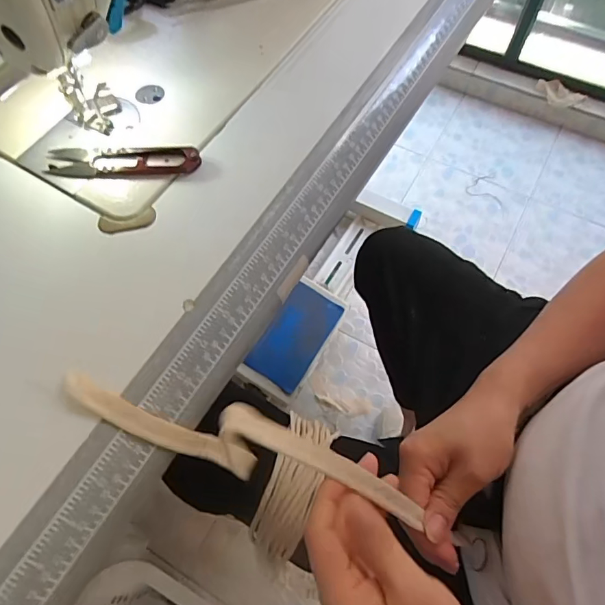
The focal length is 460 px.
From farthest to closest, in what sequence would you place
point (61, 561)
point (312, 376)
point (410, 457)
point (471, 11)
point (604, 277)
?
point (312, 376)
point (471, 11)
point (604, 277)
point (410, 457)
point (61, 561)

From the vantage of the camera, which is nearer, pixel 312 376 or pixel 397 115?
pixel 397 115

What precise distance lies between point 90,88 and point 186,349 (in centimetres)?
25.4

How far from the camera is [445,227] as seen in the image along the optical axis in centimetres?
124.4

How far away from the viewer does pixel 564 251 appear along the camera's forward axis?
1175 millimetres

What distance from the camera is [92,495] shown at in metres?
0.27

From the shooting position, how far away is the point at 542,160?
4.370 ft

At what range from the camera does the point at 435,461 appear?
13.35 inches

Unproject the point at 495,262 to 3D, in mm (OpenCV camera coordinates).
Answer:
(499, -105, 1180)

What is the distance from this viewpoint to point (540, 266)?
1.15 meters

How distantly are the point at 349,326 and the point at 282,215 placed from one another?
0.79 m

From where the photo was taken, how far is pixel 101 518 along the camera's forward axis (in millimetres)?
268

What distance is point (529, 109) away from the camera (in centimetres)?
141.4

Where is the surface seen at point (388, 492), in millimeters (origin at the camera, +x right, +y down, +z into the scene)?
(58, 129, 309)

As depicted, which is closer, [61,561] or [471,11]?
[61,561]

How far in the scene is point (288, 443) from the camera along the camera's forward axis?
26.7cm

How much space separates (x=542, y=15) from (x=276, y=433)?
1.52m

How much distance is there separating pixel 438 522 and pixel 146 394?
0.23 metres

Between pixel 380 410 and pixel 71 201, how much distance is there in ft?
2.69

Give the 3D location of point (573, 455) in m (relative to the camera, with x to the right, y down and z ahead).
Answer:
(0.173, 0.098, 0.293)

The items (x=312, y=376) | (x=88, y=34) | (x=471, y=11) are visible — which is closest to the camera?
(x=88, y=34)

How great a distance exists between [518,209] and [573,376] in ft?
3.42
